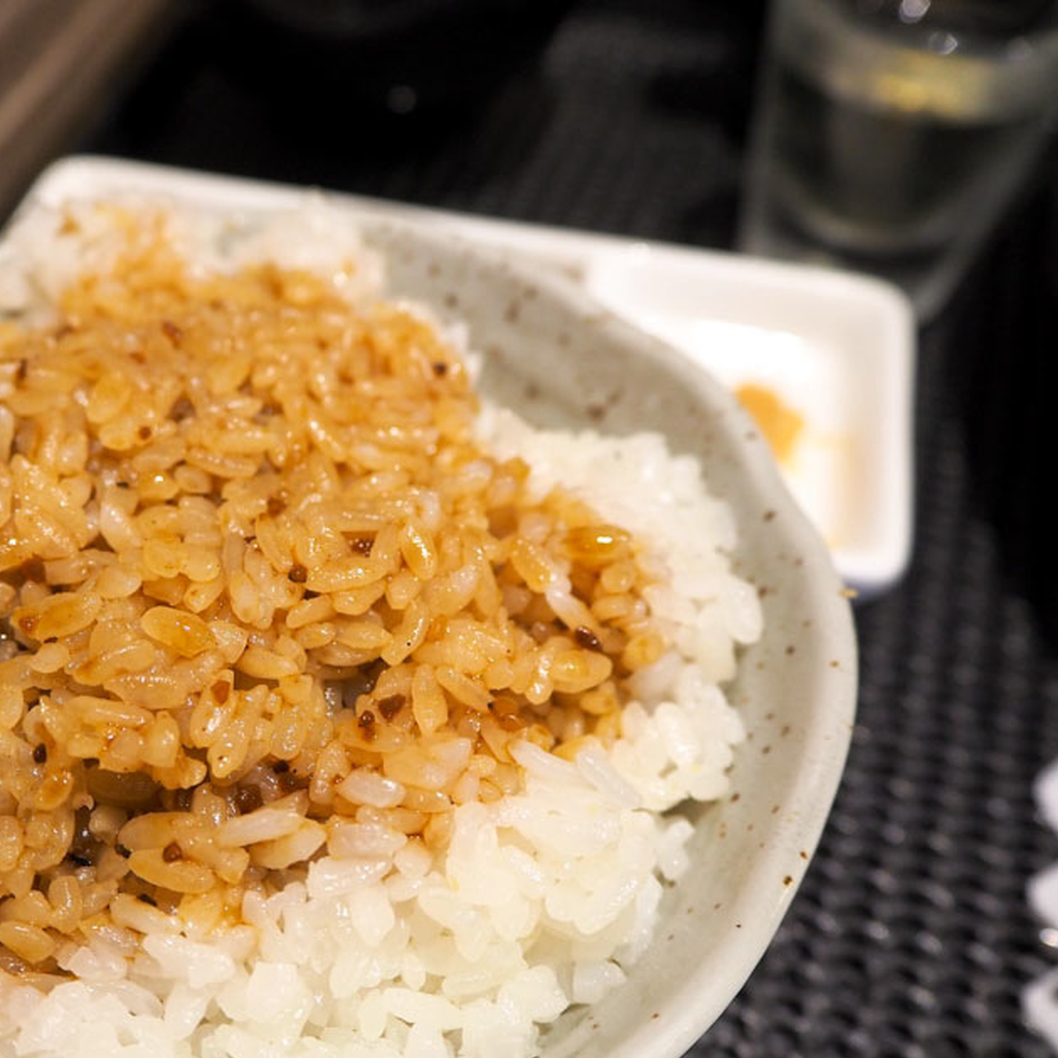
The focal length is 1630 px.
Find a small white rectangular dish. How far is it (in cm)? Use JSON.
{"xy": [710, 325], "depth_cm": 23.6}
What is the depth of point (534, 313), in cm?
19.0
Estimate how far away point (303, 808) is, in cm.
14.8
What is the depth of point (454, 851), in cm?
14.4
